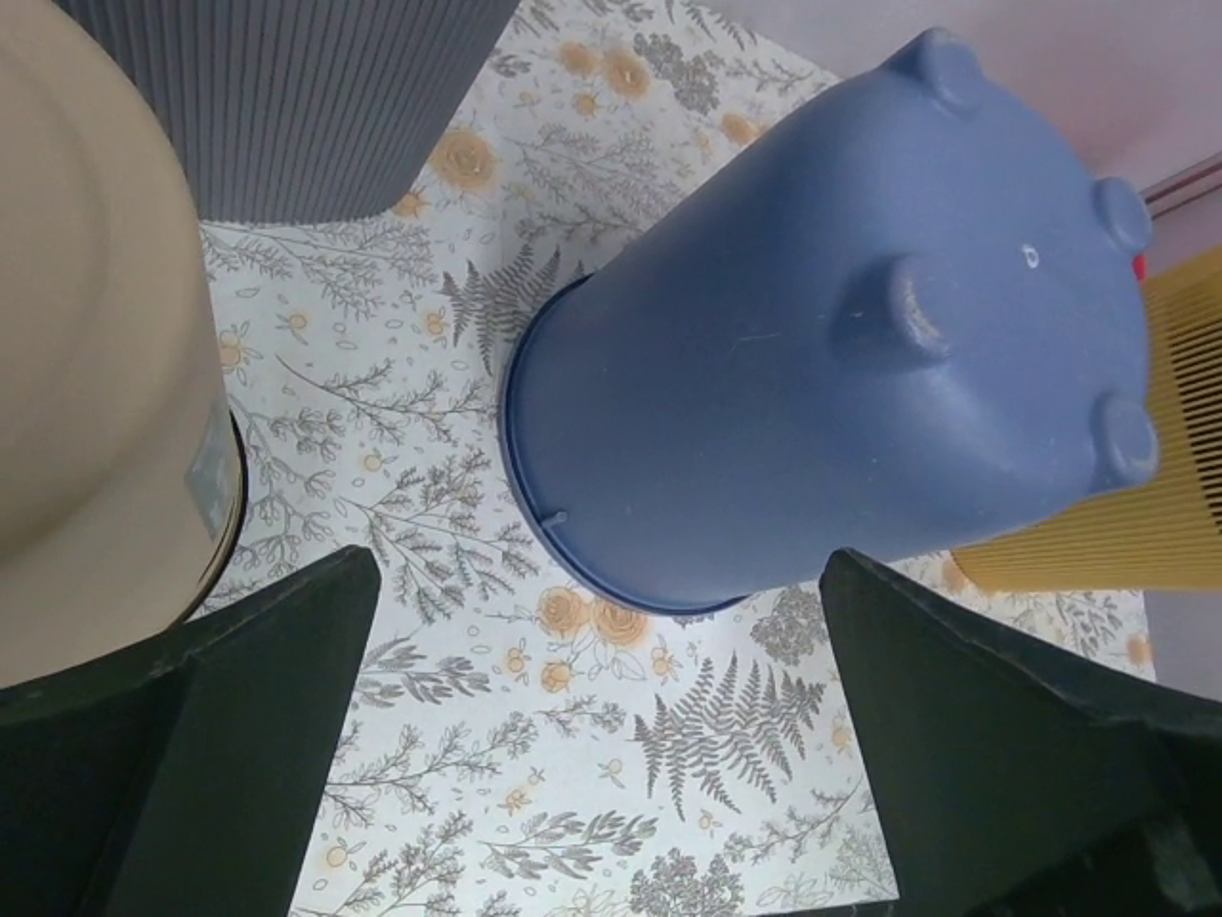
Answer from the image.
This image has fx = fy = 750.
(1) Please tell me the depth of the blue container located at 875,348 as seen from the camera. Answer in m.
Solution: 0.242
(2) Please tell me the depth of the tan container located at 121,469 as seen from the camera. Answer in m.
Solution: 0.151
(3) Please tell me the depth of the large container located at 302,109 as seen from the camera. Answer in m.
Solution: 0.323
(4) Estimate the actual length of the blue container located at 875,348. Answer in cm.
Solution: 34.2
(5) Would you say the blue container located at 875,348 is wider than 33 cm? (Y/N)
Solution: N
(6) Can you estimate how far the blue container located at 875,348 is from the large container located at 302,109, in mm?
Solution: 265
